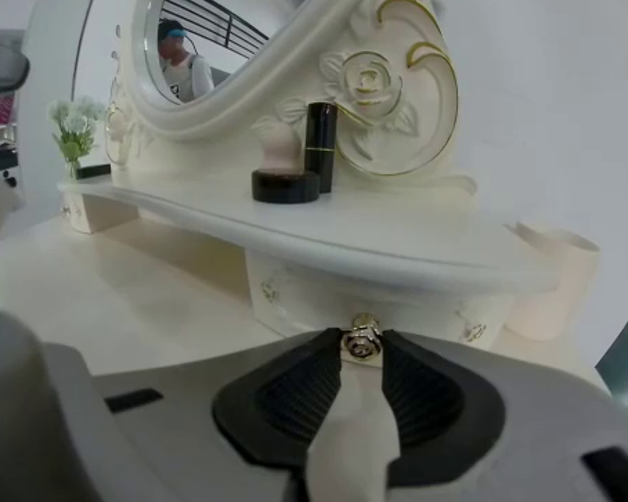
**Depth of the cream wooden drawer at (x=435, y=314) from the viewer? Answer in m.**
about 0.104 m

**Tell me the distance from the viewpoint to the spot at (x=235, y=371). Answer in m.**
about 0.074 m

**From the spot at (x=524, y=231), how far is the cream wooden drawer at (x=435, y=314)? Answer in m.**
about 0.111 m

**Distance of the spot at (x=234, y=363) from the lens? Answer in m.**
about 0.080 m

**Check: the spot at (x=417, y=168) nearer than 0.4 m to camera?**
yes

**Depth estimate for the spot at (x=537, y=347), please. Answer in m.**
about 0.101 m

